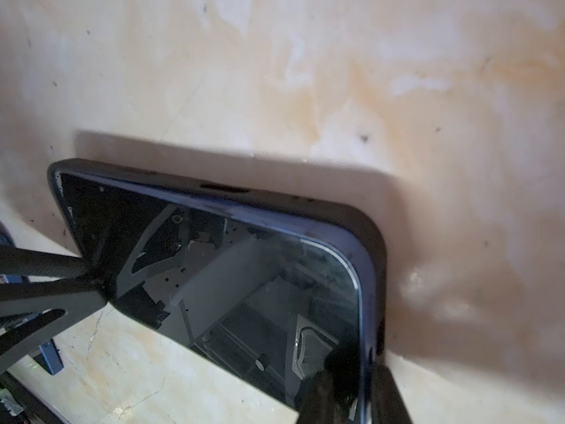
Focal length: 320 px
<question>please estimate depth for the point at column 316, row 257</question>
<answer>83 mm</answer>
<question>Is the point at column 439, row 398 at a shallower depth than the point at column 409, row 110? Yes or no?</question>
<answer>no</answer>
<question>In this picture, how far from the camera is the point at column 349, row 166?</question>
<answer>82 mm</answer>
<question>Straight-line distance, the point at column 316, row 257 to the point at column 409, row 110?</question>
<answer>41 mm</answer>
